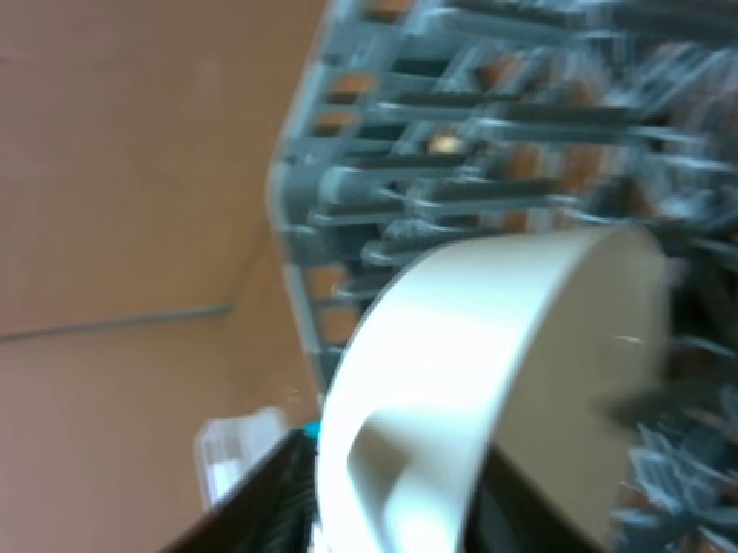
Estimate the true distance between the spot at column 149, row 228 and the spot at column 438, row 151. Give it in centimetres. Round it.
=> ~50 cm.
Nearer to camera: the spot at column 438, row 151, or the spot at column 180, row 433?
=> The spot at column 438, row 151.
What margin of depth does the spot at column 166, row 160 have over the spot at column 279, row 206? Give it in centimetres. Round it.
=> ~16 cm.
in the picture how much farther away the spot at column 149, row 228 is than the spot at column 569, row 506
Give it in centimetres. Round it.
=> ~57 cm.
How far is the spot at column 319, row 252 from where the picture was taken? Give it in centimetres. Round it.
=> ~37 cm.
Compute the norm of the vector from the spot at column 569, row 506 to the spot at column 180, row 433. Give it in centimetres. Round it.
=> ~116 cm.
